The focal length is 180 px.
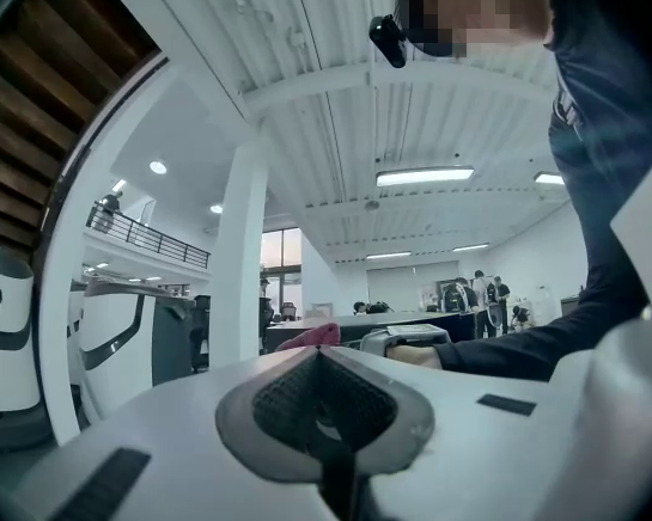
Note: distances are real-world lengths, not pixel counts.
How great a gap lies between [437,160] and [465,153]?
412 millimetres

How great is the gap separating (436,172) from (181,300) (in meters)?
2.691

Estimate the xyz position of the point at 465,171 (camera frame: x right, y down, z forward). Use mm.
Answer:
(1671, -1045, 1717)

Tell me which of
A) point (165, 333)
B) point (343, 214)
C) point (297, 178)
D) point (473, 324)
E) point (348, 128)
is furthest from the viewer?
point (343, 214)

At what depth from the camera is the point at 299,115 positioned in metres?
1.432

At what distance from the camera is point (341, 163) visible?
210.1 cm

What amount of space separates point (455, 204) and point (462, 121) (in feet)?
5.845

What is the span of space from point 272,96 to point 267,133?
1.588ft

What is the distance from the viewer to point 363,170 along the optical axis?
223.8 cm

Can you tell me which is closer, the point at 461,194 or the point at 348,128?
the point at 348,128

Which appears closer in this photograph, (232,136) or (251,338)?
(251,338)

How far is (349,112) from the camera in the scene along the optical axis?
143.6cm

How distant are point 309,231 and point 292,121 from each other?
2.056m

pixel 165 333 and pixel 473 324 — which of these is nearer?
pixel 473 324

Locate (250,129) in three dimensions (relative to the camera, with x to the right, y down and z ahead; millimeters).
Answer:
(-642, -1142, 1278)

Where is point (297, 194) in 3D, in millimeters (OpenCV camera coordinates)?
(-409, -962, 2485)

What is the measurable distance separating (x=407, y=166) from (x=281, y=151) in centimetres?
162.4

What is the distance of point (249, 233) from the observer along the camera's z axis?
3.816 feet

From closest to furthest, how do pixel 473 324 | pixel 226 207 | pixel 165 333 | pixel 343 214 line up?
pixel 473 324 → pixel 165 333 → pixel 226 207 → pixel 343 214

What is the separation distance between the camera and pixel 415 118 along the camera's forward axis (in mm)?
1458

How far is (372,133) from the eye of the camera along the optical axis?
1.669m

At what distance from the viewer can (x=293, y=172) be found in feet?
7.262

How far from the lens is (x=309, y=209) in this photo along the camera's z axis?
3.003m
